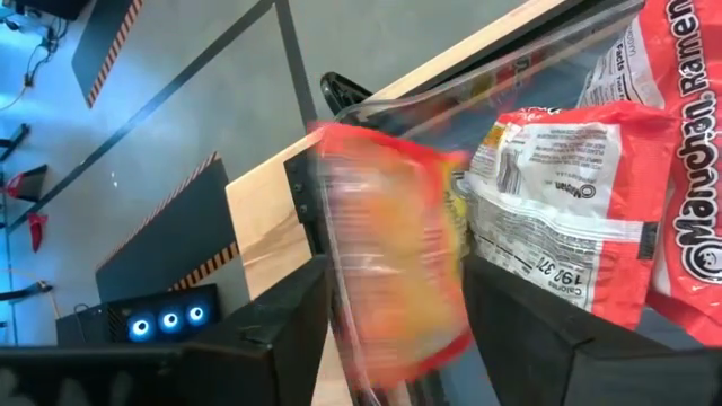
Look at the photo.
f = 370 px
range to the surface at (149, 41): 202.4 centimeters
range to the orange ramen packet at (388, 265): 16.2 centimeters
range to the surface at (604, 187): 13.1 centimeters
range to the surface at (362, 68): 126.9 centimeters
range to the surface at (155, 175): 195.8 centimeters
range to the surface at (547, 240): 15.0 centimeters
